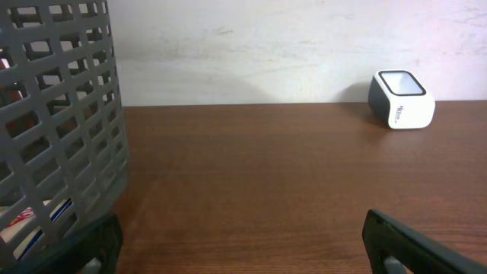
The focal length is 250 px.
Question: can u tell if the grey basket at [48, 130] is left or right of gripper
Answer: left

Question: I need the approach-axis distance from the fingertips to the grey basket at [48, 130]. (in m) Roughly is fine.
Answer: 0.11 m

